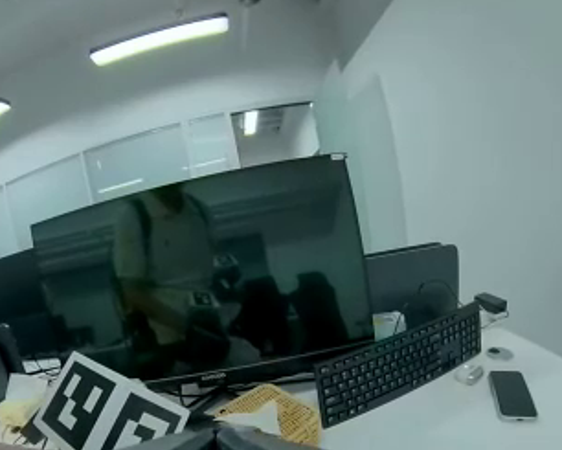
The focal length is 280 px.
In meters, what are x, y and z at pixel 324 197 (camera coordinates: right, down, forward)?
(0.076, -0.049, 0.503)

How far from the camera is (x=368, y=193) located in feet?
8.108

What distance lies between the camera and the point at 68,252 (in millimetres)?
409

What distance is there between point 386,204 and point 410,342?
1.975 m

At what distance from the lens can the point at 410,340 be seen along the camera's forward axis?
1.600ft

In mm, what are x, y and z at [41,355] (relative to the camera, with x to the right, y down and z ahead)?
(-810, 414, 650)

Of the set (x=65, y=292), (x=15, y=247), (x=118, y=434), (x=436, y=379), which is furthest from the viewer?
(x=15, y=247)

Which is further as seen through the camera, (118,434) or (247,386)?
(247,386)

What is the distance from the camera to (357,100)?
8.524ft

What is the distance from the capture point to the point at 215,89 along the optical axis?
270.6 cm

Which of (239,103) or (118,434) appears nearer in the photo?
(118,434)

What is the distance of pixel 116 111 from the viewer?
252.4cm

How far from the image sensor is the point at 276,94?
9.220 ft

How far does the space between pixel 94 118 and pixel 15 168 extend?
1119 mm

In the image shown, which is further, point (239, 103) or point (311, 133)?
point (311, 133)

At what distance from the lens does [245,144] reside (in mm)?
2945

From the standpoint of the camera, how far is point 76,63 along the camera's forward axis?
7.865 ft

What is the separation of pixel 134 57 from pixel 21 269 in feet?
8.970

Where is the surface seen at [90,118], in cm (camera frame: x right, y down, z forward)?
(-188.8, -121.2, 247.2)

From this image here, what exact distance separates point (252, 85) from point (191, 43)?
0.774 metres

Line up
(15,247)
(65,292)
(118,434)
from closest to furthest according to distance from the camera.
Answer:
(118,434), (65,292), (15,247)

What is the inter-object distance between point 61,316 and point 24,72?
11.967 ft

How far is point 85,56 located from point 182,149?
5.121 feet
